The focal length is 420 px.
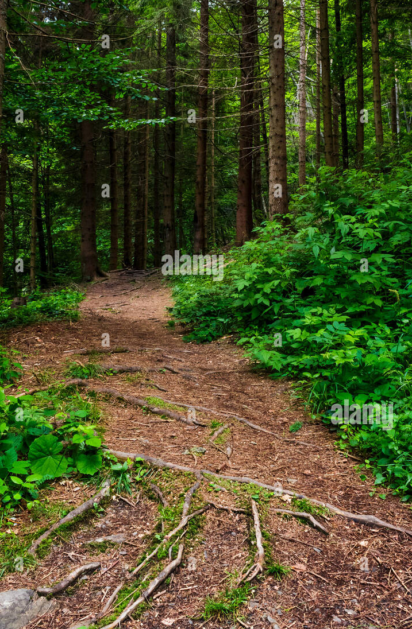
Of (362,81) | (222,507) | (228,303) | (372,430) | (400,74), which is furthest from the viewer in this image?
(400,74)

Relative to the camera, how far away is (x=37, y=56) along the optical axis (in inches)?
526

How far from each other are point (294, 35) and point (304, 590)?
83.8ft

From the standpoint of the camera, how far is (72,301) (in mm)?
11546

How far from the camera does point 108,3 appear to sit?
46.8 ft

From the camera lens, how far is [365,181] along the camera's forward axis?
7428mm

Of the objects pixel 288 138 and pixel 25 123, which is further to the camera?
pixel 288 138

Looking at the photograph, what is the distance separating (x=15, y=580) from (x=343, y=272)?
494 cm

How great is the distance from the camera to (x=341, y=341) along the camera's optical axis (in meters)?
4.47

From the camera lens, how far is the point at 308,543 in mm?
2795

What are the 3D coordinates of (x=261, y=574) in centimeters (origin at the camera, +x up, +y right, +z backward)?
(-151, 32, -253)

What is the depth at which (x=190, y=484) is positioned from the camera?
10.5ft

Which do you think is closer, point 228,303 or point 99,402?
point 99,402

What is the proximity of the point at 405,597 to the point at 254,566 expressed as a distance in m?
0.83

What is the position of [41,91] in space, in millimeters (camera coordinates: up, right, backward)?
(4118, -3040, -7398)

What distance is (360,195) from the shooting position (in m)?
6.71

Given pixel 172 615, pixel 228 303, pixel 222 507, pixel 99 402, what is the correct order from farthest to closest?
pixel 228 303 → pixel 99 402 → pixel 222 507 → pixel 172 615

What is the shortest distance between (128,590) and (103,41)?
7.33 m

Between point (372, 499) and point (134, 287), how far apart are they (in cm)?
1288

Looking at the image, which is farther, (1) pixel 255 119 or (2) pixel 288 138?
(2) pixel 288 138

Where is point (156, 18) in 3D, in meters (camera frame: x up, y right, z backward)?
(9.82, -1.64, -13.30)

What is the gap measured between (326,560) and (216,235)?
1074 inches

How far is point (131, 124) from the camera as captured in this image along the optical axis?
9209mm
